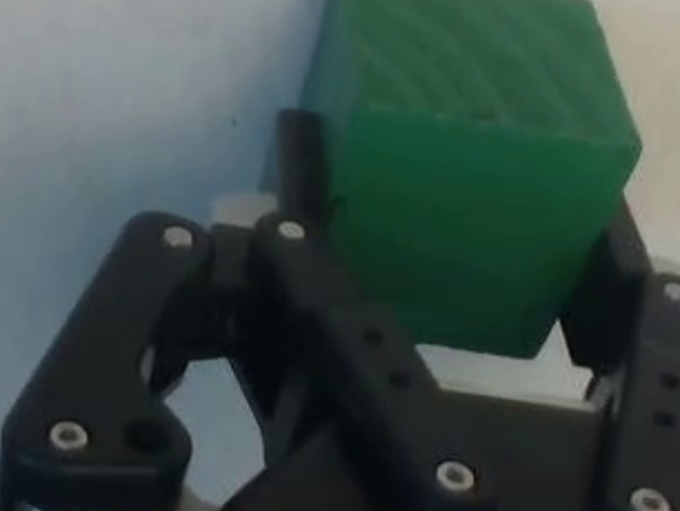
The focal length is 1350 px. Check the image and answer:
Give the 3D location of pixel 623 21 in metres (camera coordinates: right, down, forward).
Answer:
(0.054, -0.045, 0.274)

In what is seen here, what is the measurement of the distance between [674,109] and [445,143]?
0.257 feet

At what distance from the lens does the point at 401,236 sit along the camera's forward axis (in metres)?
0.240

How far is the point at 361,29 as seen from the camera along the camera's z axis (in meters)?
0.241

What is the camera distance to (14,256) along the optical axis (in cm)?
29.9

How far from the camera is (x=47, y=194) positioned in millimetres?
288

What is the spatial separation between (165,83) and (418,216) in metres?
0.067

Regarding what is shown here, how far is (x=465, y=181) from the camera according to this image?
0.768 feet

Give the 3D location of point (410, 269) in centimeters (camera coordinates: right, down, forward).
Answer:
(1.3, 0.3, 24.5)

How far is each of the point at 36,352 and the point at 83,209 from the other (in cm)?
4.5

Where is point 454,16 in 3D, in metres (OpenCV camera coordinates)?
(0.020, -0.042, 0.251)

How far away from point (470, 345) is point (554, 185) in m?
0.038

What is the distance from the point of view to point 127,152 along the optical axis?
0.930 ft

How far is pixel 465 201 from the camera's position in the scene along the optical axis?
0.776 feet

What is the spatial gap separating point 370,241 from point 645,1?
0.076 meters

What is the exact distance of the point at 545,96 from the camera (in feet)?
0.786

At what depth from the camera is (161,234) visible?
0.659 feet

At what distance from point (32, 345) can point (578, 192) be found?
14.1 cm
